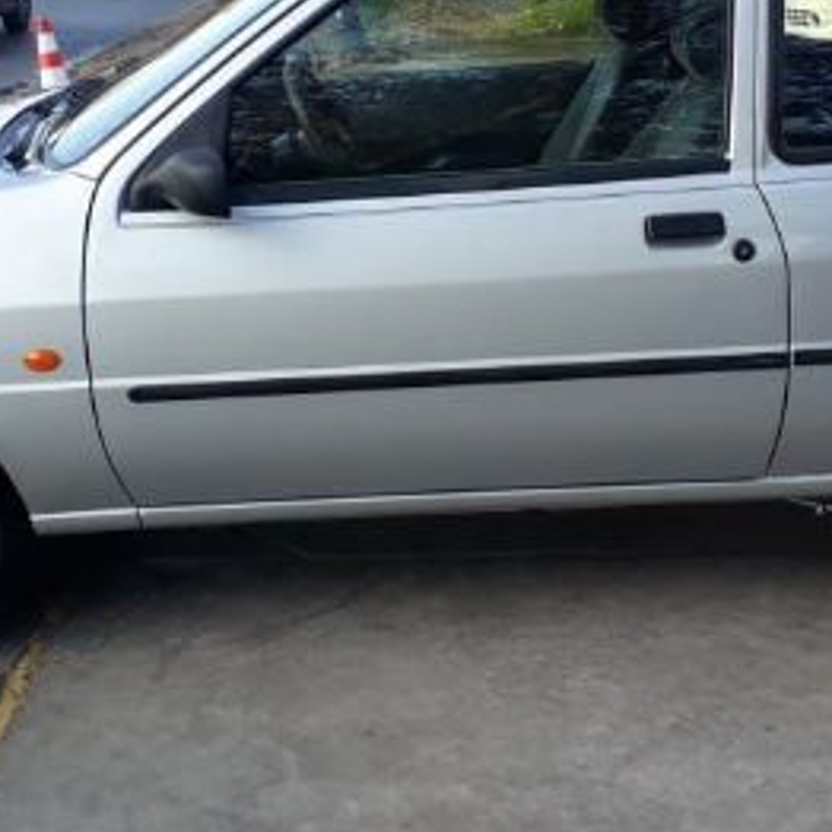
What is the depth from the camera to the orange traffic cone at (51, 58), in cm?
956.2
